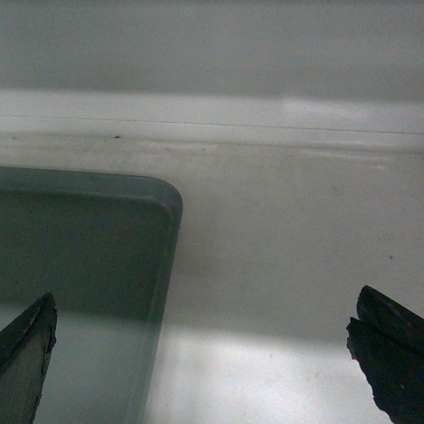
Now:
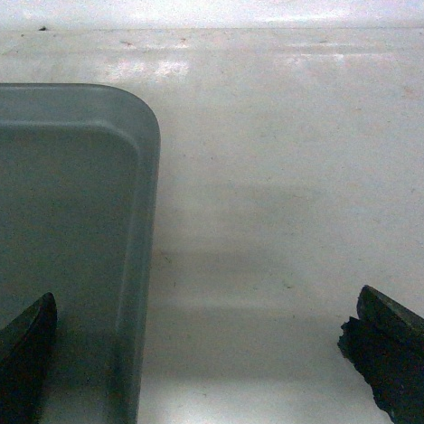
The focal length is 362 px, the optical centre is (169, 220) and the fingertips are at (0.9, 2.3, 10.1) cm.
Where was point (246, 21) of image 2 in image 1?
[243, 139]
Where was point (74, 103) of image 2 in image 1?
[137, 186]
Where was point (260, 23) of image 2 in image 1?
[252, 141]
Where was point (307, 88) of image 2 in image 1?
[274, 183]
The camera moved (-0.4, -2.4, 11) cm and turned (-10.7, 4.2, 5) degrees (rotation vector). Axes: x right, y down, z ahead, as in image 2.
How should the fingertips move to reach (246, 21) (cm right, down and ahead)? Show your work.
In image 1: (243, 139)
Lens distortion: small
Without the rotation = (243, 139) rotated by (10.7, -4.2, -5) degrees = (209, 60)
Parallax in y = 60 - 21 = 39 px
Pixels from centre = 60 - 220 = -160 px
Depth = (focal length * move down - pixels from centre * move ahead) / parallax = (362 * (-2.4) - (-160) * 11) / 39 = (-868.8 - (-1760)) / 39 = 891.2 / 39 = 22.9 cm
Right of the camera = (x - centre x) * depth / focal length = (246 - 169) * 22.9 / 362 = 4.9 cm
Down from the camera = (y - centre y) * depth / focal length = (21 - 220) * 22.9 / 362 = -12.6 cm
Offset = (right, down, depth) - fingertips = (4.9, -12.6, 22.9) - (0.9, 2.3, 10.1) = (4.0, -14.9, 12.8) cm
Between the fingers? no
